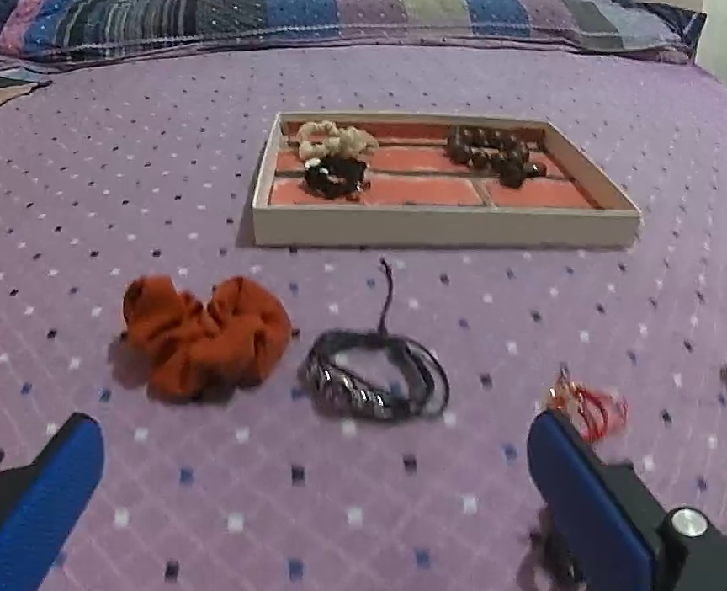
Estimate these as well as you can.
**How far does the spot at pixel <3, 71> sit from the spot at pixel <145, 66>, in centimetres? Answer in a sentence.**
The spot at pixel <145, 66> and the spot at pixel <3, 71> sit about 37.9 cm from each other.

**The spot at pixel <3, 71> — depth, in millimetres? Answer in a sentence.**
The camera is separated from the spot at pixel <3, 71> by 913 mm.

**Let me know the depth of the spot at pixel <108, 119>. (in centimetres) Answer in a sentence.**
Along the camera's viewing axis, the spot at pixel <108, 119> is 66.0 cm out.

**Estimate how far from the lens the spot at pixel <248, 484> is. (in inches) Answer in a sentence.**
The estimated depth of the spot at pixel <248, 484> from the camera is 9.0 in.

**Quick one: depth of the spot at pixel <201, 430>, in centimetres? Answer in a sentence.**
Seen from the camera, the spot at pixel <201, 430> lies at a depth of 25.3 cm.

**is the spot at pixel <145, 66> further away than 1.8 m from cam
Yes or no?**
No.

